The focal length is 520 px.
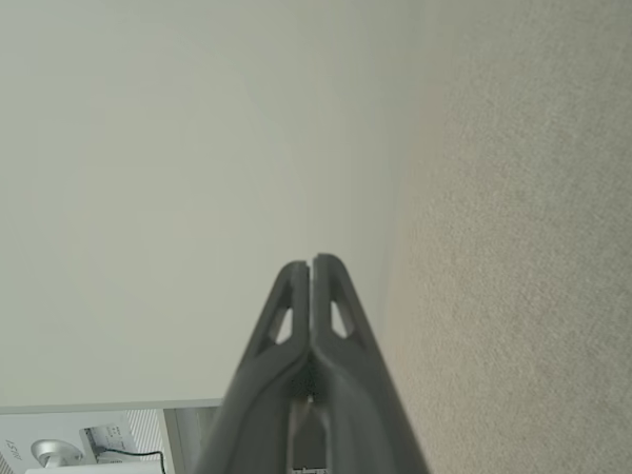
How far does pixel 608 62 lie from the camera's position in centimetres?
18.1

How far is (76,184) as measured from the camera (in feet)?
2.615

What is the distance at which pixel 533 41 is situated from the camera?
0.753ft

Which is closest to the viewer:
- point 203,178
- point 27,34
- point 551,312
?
point 551,312

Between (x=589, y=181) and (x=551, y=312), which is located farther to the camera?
(x=551, y=312)

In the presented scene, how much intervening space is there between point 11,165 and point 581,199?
31.91 inches

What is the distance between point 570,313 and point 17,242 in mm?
865

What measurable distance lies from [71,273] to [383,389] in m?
0.917

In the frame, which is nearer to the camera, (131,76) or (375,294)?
(131,76)

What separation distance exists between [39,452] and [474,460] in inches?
50.22

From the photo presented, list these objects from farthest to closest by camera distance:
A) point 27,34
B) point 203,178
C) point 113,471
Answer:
point 113,471, point 203,178, point 27,34

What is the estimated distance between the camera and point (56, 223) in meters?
0.830

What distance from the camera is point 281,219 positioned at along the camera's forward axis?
0.858 meters

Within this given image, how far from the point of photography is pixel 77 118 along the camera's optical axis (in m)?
0.740

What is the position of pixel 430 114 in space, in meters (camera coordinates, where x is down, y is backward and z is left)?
(-0.091, -0.378, -0.084)

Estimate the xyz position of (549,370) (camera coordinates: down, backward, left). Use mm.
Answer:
(58, -235, -102)

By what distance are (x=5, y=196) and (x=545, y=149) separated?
822mm

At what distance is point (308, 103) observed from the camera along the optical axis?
753 mm

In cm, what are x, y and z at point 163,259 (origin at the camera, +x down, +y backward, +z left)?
(3.8, -88.3, 25.9)

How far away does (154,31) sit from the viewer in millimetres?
682

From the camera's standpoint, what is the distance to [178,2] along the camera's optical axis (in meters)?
0.664

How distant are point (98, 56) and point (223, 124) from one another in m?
0.197

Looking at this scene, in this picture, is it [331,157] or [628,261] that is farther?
[331,157]
